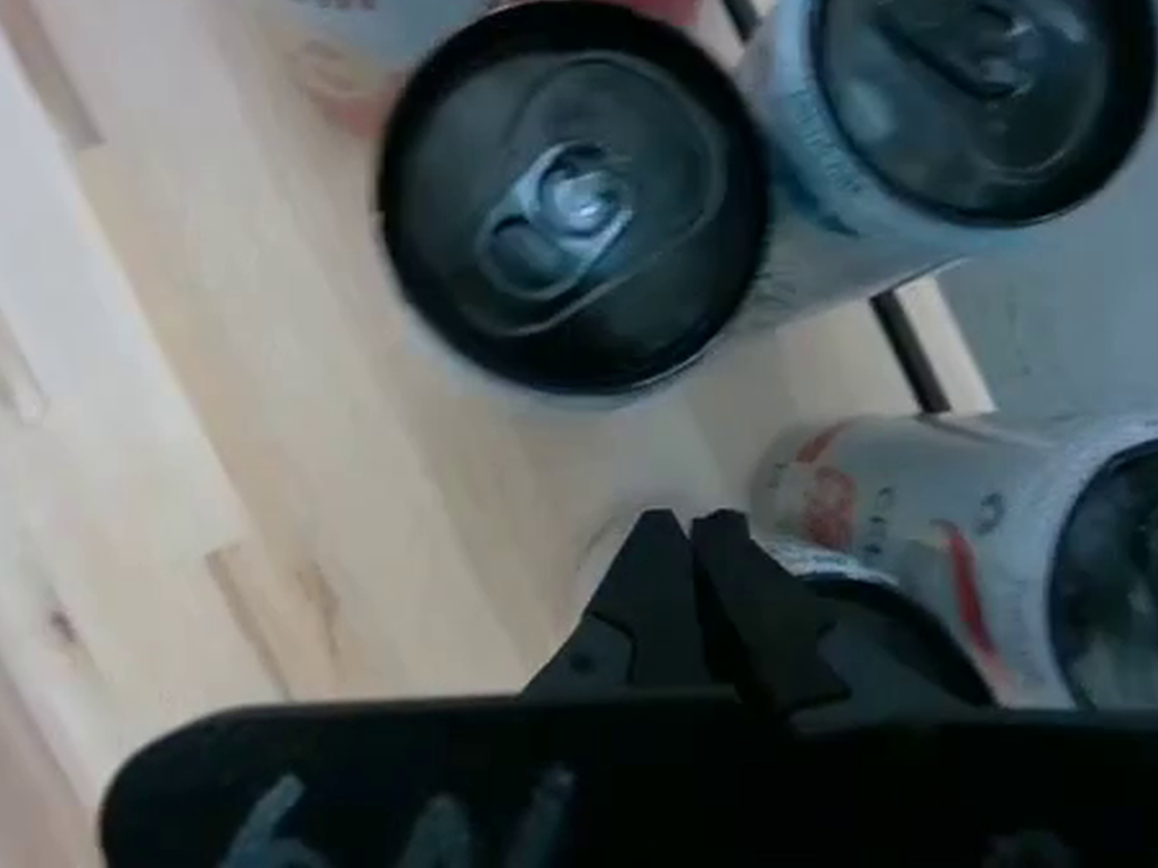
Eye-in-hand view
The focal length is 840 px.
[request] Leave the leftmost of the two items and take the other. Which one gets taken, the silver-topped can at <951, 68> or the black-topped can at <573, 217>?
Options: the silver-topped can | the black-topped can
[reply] the silver-topped can
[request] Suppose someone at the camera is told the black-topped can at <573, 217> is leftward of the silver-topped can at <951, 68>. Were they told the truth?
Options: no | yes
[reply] yes
